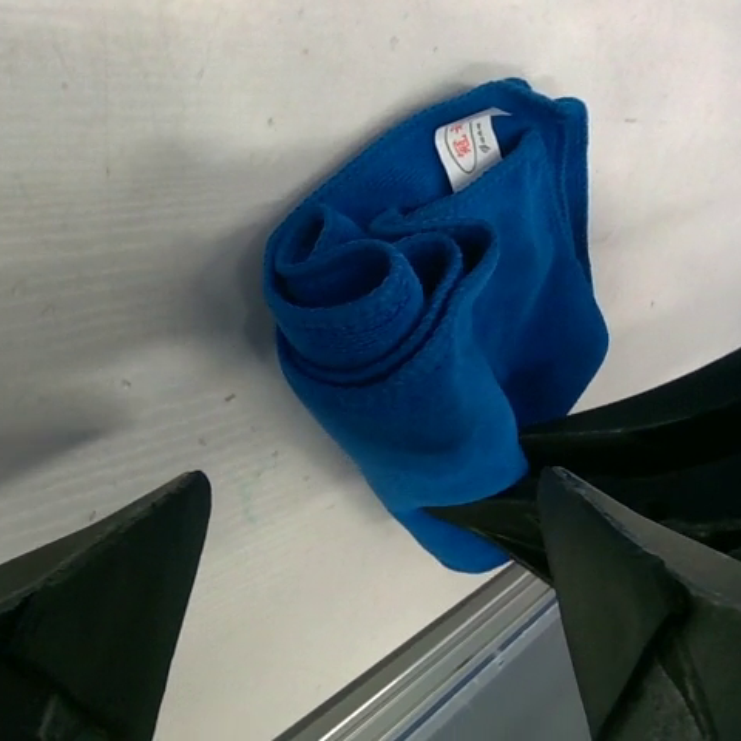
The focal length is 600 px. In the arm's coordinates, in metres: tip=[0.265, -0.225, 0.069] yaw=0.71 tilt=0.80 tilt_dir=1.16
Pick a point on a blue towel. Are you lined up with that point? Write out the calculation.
Blue towel: pixel (437, 315)
Going straight down, the gripper lands at: (245, 380)
Offset right in the picture ≈ 0.027 m
Offset up in the picture ≈ 0.033 m
Picture right, in the arm's axes = (cos(yaw), sin(yaw)) = (cos(0.71), sin(0.71)) = (0.758, 0.652)
Picture up, in the arm's axes = (-sin(yaw), cos(yaw)) = (-0.652, 0.758)
Move = offset right · picture right + offset up · picture up = 0.027 · (0.758, 0.652) + 0.033 · (-0.652, 0.758) = (-0.001, 0.043) m
New position = tip + move = (0.265, -0.225) + (-0.001, 0.043) = (0.264, -0.182) m
Length of the move = √((-0.001)² + 0.043²) = 0.043 m
Lined up (within 0.02 m)? 0.043 ≥ 0.02, so no
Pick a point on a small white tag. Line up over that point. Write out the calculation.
Small white tag: pixel (468, 150)
Going straight down, the gripper lands at: (245, 380)
Offset right in the picture ≈ 0.084 m
Offset up in the picture ≈ 0.061 m
Picture right, in the arm's axes = (cos(yaw), sin(yaw)) = (cos(0.71), sin(0.71)) = (0.758, 0.652)
Picture up, in the arm's axes = (-sin(yaw), cos(yaw)) = (-0.652, 0.758)
Move = offset right · picture right + offset up · picture up = 0.084 · (0.758, 0.652) + 0.061 · (-0.652, 0.758) = (0.024, 0.101) m
New position = tip + move = (0.265, -0.225) + (0.024, 0.101) = (0.289, -0.124) m
Length of the move = √(0.024² + 0.101²) = 0.104 m
Already lined up (within 0.02 m)? 0.104 ≥ 0.02, so no
